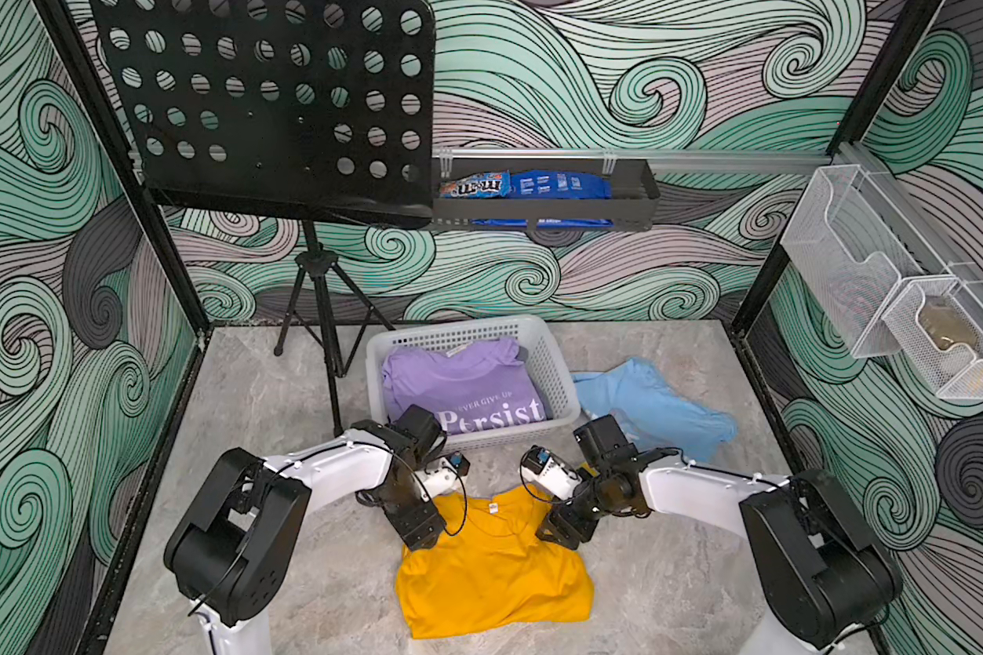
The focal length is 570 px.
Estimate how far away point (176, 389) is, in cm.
117.6
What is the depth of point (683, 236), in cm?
112.3
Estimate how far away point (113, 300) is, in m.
0.96
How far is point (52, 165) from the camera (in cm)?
82.0
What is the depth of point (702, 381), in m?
1.15
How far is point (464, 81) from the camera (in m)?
0.88
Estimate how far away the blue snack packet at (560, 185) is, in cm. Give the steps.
Opposite edges: (510, 184), (611, 186)
Physical span ≈ 16.9 cm
Span in pixels = √((611 − 510)² + (186 − 184)²) = 101 px
Distance = focal length × physical span ÷ span in pixels = 570 × 16.9 ÷ 101 = 95.4 cm
